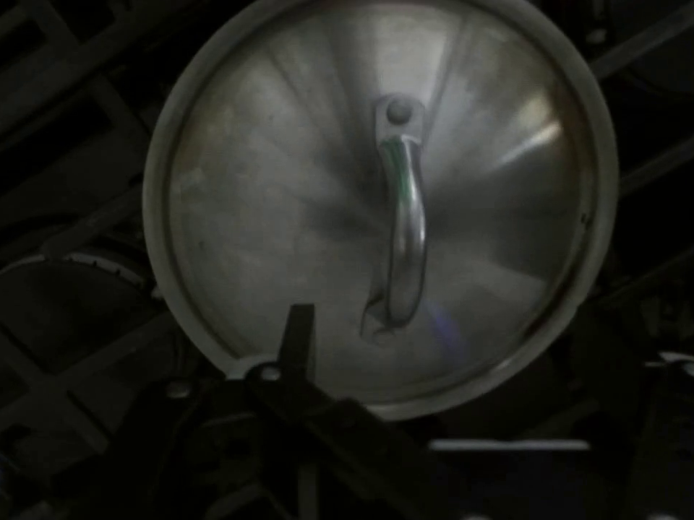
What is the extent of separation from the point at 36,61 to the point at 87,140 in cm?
4.2

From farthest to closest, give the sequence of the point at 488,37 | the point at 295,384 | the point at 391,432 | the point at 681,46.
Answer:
the point at 681,46 > the point at 488,37 > the point at 295,384 > the point at 391,432

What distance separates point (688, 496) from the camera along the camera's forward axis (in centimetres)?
7.2

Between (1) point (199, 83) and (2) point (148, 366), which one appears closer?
(1) point (199, 83)

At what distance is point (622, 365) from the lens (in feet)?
0.439

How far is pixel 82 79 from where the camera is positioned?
20.4 centimetres

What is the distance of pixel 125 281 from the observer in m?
0.267

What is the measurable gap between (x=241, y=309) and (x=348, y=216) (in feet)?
0.174

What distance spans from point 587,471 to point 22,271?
0.266 meters

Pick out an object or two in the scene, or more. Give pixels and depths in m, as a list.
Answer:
- lid (287,203): 0.186 m

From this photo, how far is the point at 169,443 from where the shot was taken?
0.094 m

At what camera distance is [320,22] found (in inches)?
6.70

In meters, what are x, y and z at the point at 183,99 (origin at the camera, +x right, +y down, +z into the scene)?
(-0.053, -0.052, 0.173)

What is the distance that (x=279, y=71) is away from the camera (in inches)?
6.87

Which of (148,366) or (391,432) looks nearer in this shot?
(391,432)

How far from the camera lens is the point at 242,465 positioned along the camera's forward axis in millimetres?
117

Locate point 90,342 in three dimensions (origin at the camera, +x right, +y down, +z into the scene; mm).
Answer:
(-134, 43, 277)

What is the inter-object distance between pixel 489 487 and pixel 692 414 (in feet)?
0.141
